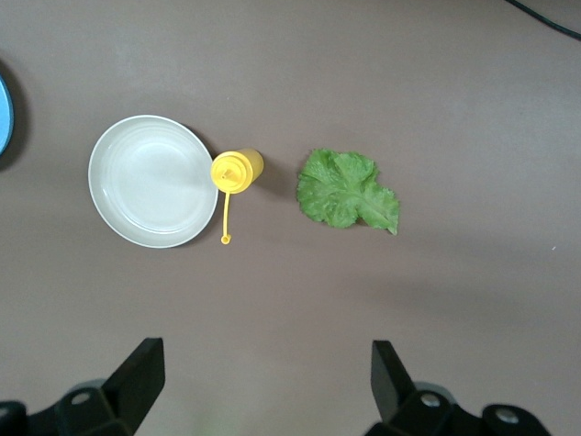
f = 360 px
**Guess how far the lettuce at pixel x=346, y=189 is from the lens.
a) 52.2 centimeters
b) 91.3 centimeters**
a

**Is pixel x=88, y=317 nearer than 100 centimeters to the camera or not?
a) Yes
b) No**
a

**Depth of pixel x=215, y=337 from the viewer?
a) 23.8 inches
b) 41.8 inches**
a

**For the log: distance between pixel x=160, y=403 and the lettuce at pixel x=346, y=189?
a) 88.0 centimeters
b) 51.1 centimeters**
b

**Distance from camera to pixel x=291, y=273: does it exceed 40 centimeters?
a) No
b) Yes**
b

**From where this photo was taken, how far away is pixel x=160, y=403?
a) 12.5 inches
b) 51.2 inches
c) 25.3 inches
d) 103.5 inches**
c

